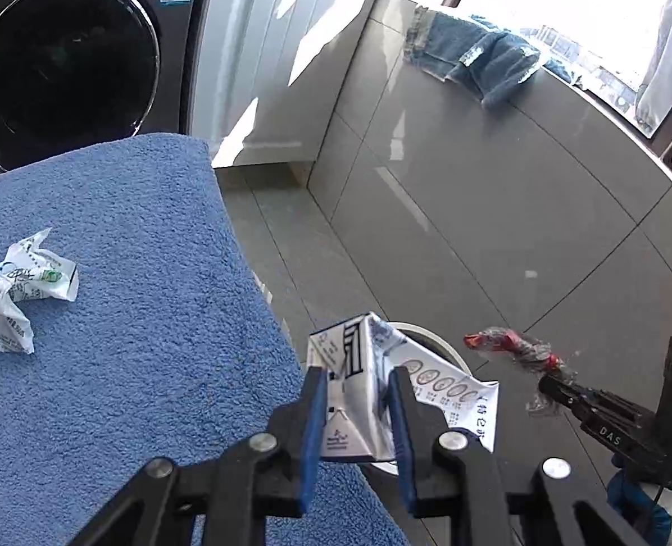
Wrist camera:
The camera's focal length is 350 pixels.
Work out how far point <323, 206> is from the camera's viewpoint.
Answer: Point <323, 206> sits about 107.6 centimetres away.
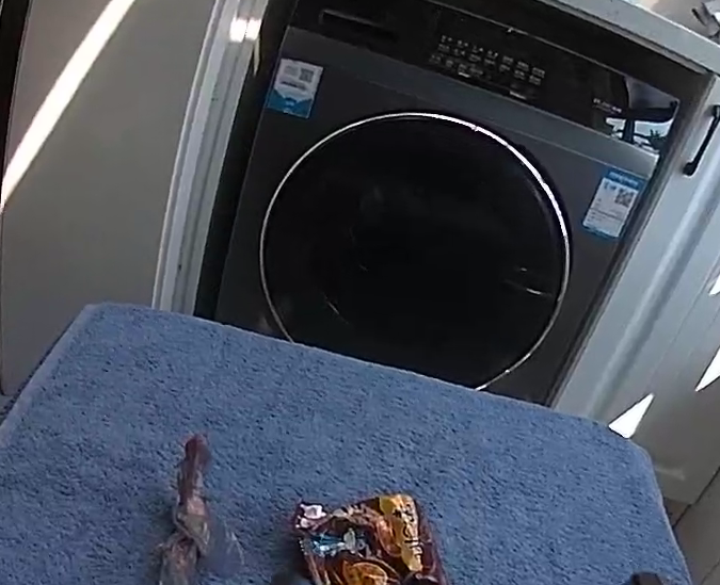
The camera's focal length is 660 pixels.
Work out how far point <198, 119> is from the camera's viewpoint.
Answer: Point <198, 119> sits about 94.7 centimetres away.
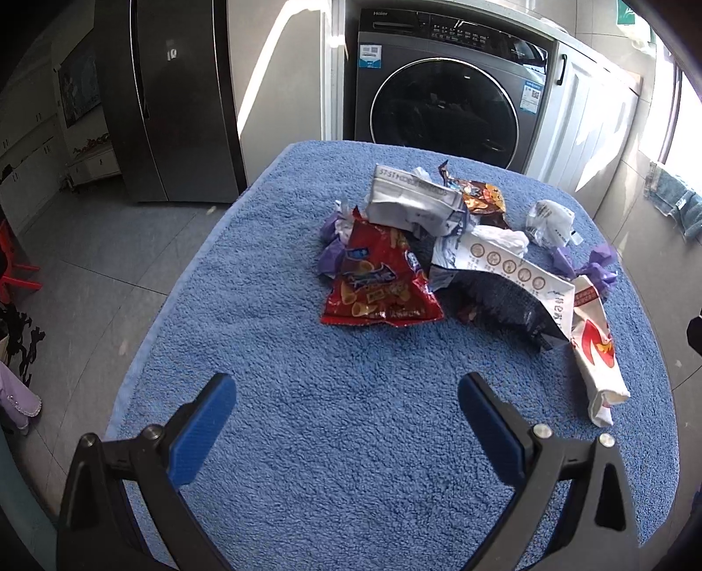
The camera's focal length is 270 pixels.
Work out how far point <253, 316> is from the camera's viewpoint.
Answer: Point <253, 316> sits about 19.6 centimetres away.
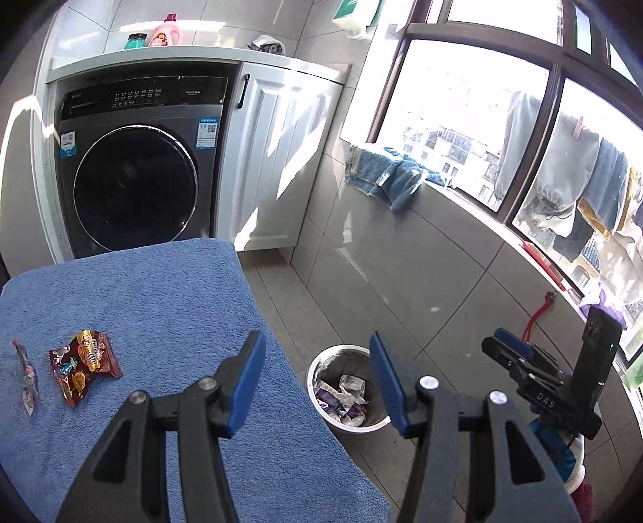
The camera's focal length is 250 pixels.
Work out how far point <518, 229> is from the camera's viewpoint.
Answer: Point <518, 229> sits about 50.3 centimetres away.
